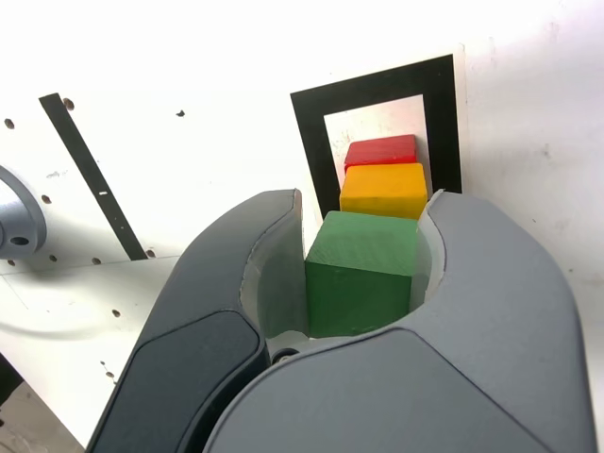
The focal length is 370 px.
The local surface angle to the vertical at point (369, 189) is 4°.
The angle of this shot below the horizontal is 58°.
